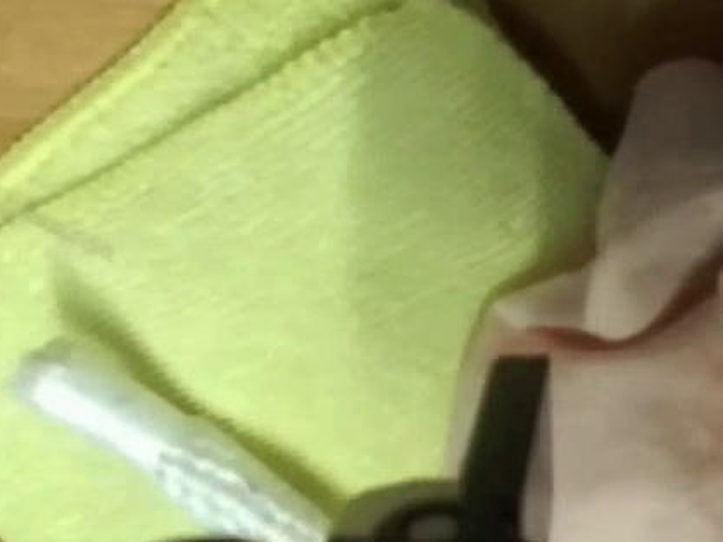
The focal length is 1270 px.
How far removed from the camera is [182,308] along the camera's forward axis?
21.2 cm

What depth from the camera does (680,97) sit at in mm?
172

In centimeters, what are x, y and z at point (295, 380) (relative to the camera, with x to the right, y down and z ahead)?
(-1.0, 1.8, 21.4)

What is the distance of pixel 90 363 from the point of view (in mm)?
221

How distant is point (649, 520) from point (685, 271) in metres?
0.038

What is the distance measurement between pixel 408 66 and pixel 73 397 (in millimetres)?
82

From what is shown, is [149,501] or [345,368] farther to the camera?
[149,501]

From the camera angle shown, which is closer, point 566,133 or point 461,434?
point 566,133

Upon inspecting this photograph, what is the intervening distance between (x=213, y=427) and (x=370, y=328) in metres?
0.038

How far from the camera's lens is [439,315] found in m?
0.198

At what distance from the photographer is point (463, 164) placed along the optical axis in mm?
182

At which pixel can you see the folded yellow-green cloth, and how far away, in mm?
(325, 185), 188 mm

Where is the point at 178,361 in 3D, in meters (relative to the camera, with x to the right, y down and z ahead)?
(-0.028, 0.015, 0.219)

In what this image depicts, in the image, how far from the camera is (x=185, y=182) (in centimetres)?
19.7

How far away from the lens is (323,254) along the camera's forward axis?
196mm

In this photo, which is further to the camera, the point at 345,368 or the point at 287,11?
the point at 345,368

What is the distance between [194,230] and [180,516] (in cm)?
6.6

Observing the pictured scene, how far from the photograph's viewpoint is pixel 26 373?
21.7 centimetres
